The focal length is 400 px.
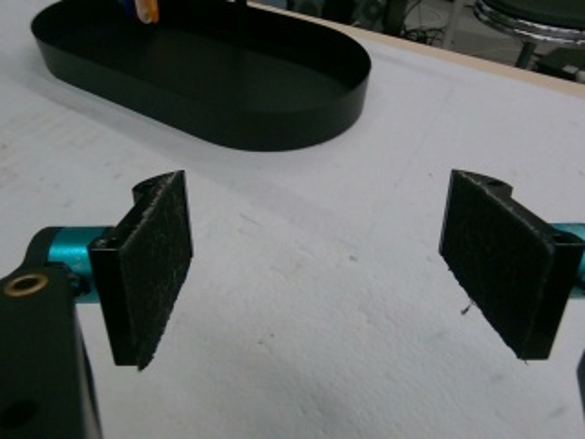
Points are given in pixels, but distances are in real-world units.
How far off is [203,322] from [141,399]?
3.8 centimetres

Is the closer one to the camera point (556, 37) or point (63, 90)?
point (63, 90)

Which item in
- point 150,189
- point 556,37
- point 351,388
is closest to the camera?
point 150,189

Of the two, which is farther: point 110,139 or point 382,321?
point 110,139

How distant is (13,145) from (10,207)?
6.3 centimetres

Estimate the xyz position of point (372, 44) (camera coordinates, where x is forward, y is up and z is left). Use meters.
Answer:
(0.390, 0.171, -0.078)

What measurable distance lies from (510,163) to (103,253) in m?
0.27

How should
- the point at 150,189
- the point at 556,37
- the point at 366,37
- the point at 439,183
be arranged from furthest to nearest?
the point at 556,37, the point at 366,37, the point at 439,183, the point at 150,189

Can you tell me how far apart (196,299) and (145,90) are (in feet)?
0.52

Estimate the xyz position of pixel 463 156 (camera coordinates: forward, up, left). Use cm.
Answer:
(26.7, 4.2, -11.4)

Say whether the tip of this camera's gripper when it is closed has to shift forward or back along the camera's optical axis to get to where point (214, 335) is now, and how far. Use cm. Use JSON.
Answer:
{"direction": "forward", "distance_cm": 5.8}

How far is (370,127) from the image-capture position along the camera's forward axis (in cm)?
28.6

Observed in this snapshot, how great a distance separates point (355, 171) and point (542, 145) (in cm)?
14.0

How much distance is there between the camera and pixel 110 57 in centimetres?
34.6

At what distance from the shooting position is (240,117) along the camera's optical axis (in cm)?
24.3

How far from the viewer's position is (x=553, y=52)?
1854 mm

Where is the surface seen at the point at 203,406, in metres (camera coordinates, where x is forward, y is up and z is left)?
(0.150, -0.071, 0.034)

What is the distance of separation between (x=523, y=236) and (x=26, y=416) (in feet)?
0.28

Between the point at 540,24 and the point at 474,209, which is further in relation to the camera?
the point at 540,24

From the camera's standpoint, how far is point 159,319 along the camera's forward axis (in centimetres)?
8.6

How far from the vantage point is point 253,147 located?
25.8 centimetres

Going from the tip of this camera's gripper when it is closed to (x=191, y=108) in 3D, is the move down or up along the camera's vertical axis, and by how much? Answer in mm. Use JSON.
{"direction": "up", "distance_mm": 77}

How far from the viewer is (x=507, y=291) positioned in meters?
0.08

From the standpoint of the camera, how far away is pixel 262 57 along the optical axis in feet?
1.17

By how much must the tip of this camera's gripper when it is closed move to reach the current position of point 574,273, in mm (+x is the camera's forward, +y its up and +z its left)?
(-40, -3, -45)

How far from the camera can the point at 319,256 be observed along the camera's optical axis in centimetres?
20.2

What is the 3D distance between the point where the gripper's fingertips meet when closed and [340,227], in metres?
0.11
